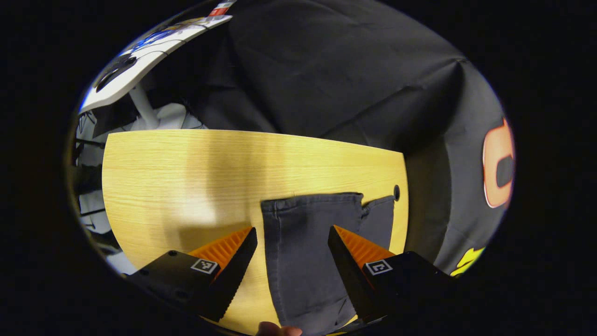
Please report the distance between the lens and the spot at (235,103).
~67.0 cm
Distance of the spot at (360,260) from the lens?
~7.6 cm
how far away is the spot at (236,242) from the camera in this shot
~10.1 cm
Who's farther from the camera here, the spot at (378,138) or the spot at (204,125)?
The spot at (204,125)
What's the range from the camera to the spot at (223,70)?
~47.3 cm
